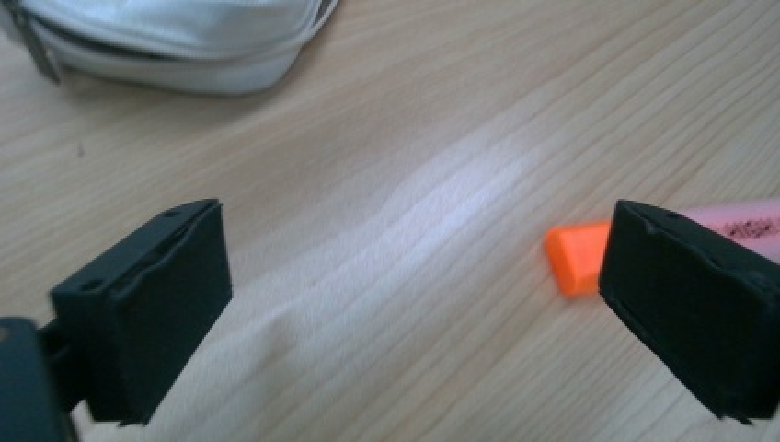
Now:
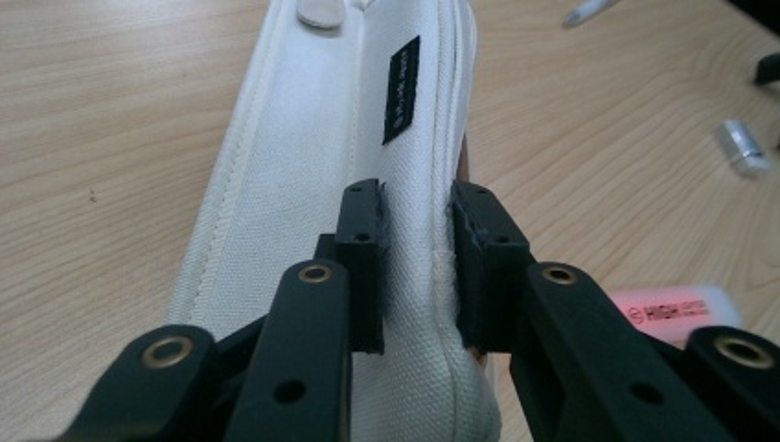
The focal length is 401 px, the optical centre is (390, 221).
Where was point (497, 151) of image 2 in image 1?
[528, 63]
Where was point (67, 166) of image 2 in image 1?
[57, 123]
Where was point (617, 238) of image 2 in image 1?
[685, 149]
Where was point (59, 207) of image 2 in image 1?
[52, 164]
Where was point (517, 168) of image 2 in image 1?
[554, 79]
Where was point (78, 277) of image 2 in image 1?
[72, 232]
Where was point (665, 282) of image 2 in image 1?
[753, 197]
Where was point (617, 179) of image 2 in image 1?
[684, 80]
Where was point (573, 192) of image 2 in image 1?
[625, 100]
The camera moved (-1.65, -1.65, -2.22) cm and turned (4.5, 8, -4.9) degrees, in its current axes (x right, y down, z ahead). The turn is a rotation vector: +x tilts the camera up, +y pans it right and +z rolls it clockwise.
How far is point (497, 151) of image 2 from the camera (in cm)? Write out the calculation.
Match in image 1: (528, 63)
Lens distortion: small
Corrected for the turn = (528, 63) rotated by (-4.5, -8, 4.9) degrees = (476, 113)
Disparity in y = 113 - 151 = -38 px
Pixels from centre = 113 - 221 = -108 px
Depth = (focal length × move down - pixels from centre × move ahead) / disparity = (401 × (-1.65) - (-108) × (-2.22)) / (-38) = (-661.65 - 239.76) / (-38) = -901.41 / (-38) = 23.7 cm
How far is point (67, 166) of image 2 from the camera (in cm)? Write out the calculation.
Match in image 1: (57, 123)
Lens distortion: small
Corrected for the turn = (57, 123) rotated by (-4.5, -8, 4.9) degrees = (-32, 111)
Disparity in x = -32 - 67 = -99 px
Pixels from centre = -32 - 390 = -422 px
Depth = (focal length × move right - pixels from centre × move ahead) / disparity = (401 × (-1.65) - (-422) × (-2.22)) / (-99) = (-661.65 - 936.84) / (-99) = -1598.49 / (-99) = 16.1 cm
